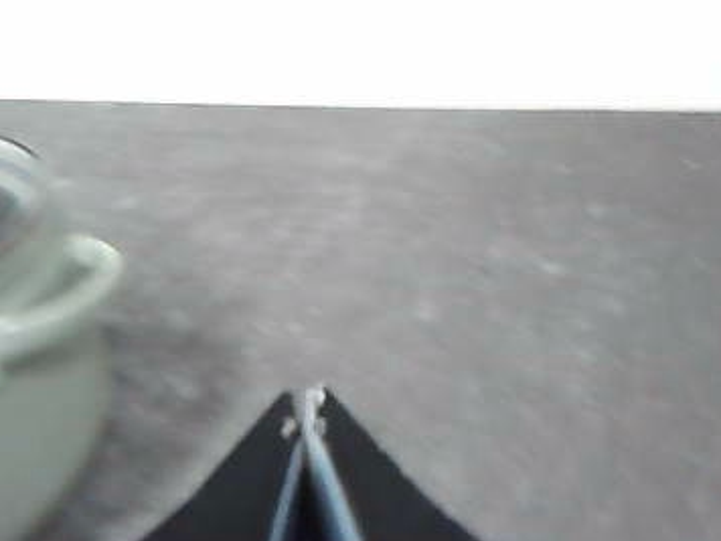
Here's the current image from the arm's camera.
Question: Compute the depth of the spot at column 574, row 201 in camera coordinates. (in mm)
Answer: 628

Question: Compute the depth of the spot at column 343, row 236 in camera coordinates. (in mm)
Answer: 617

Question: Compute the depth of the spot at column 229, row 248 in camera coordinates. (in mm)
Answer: 613

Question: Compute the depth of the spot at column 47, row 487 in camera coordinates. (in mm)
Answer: 362

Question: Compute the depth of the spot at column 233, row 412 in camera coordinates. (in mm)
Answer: 457

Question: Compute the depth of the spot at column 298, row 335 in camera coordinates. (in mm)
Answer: 512

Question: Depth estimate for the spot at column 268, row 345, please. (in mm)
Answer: 506

